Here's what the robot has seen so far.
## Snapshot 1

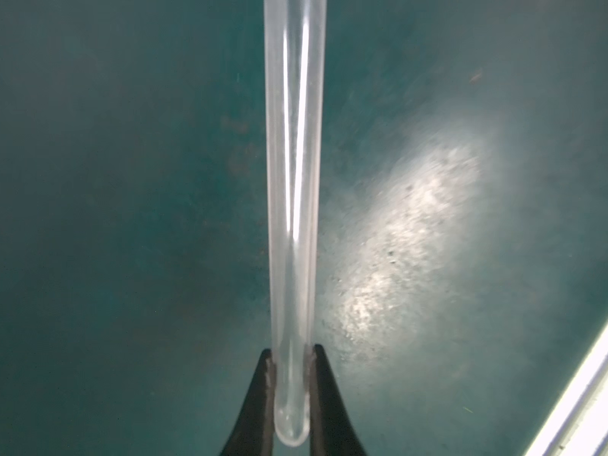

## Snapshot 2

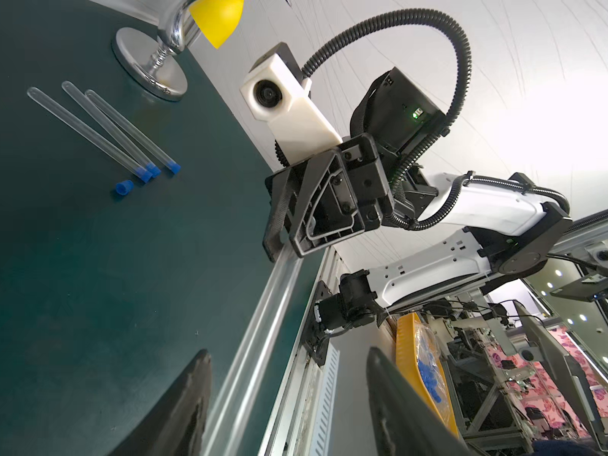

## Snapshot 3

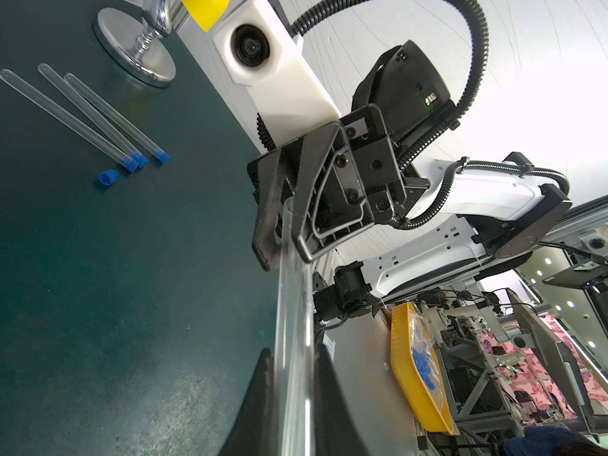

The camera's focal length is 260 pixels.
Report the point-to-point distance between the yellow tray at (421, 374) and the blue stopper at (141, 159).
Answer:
A straight line from the yellow tray at (421, 374) to the blue stopper at (141, 159) would be 0.828 m long.
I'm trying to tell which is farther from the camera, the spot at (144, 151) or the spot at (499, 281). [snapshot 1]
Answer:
Of the spot at (144, 151) and the spot at (499, 281), the one farther from the camera is the spot at (499, 281).
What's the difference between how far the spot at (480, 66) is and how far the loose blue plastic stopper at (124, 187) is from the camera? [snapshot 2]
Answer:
Relative to the loose blue plastic stopper at (124, 187), the spot at (480, 66) is further back by 0.286 m.
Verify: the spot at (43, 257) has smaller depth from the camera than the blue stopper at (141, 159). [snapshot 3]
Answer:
yes
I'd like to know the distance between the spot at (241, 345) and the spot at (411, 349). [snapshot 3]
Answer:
The real-world distance between the spot at (241, 345) and the spot at (411, 349) is approximately 0.585 m.
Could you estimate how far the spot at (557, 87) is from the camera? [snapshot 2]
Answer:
From the look of it, the spot at (557, 87) is 0.599 m from the camera.
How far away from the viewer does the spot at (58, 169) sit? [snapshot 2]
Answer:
The spot at (58, 169) lies at roughly 0.283 m from the camera.
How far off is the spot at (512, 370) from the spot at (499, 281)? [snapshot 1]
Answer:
Between the spot at (499, 281) and the spot at (512, 370), the distance is 0.057 m.
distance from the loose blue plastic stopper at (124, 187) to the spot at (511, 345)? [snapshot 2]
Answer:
The distance from the loose blue plastic stopper at (124, 187) to the spot at (511, 345) is 1.026 m.
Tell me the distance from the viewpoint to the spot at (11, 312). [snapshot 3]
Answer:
Along the camera's viewing axis, the spot at (11, 312) is 0.201 m out.
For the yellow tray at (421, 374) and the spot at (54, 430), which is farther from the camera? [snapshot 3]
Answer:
Comparing how far the yellow tray at (421, 374) and the spot at (54, 430) are from the camera, the farther is the yellow tray at (421, 374).
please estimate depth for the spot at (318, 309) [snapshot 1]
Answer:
The camera is separated from the spot at (318, 309) by 0.167 m.
